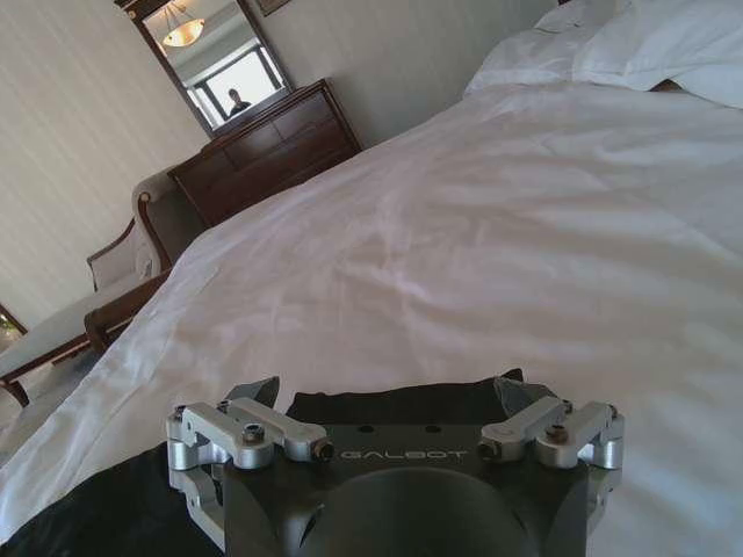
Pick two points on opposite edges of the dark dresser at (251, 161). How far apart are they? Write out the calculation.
Physical span ≈ 112.6 cm
Endpoints: (187, 195), (341, 114)
Apparent span = √((341 − 187)² + (195 − 114)²) = 174 px
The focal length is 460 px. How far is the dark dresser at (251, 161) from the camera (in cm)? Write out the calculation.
Distance = focal length × physical span ÷ apparent span = 460 × 112.6 ÷ 174 = 297.7 cm
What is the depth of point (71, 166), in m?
3.330
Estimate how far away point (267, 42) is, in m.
3.006
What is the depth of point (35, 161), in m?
3.312
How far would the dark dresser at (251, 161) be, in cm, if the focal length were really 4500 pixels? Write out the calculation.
Distance = focal length × physical span ÷ apparent span = 4500 × 112.6 ÷ 174 = 2912.1 cm
